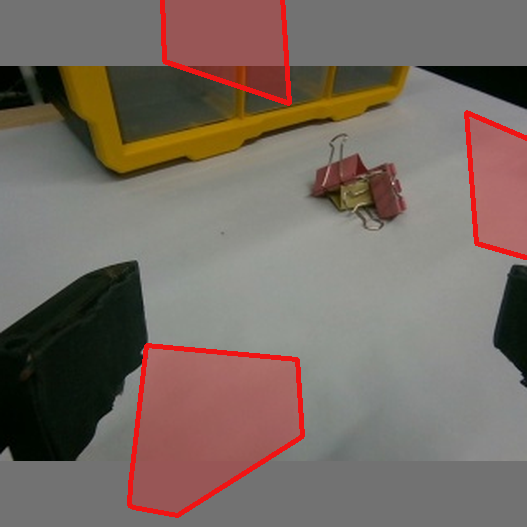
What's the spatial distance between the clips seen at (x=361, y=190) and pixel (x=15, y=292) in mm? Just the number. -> 249
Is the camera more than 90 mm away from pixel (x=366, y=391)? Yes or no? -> Yes
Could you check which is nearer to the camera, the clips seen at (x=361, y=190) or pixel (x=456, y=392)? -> pixel (x=456, y=392)
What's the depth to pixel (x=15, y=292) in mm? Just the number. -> 218
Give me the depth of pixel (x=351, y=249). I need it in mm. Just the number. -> 266
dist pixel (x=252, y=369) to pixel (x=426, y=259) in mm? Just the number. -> 159
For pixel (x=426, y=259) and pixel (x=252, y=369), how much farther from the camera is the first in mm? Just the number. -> 70
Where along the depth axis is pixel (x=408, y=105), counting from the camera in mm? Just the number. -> 478
